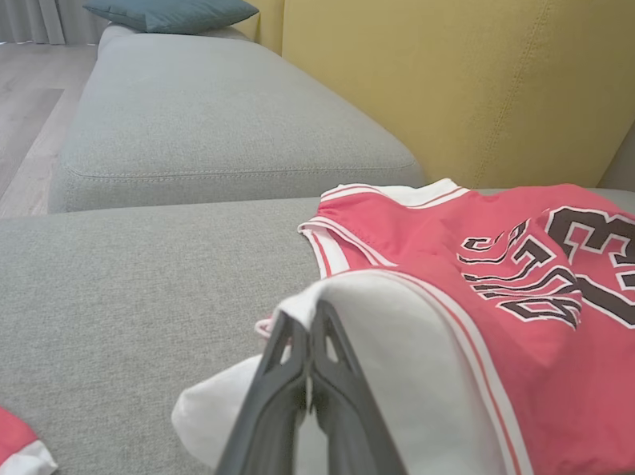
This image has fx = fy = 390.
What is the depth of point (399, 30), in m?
0.738
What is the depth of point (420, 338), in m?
0.121
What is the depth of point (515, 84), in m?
0.538
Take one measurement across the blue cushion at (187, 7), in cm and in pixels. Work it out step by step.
Physical size ≈ 64.8 cm
Opposite edges: (86, 3), (258, 11)
Apparent size = √((258 - 86)² + (11 - 3)²) = 172 px
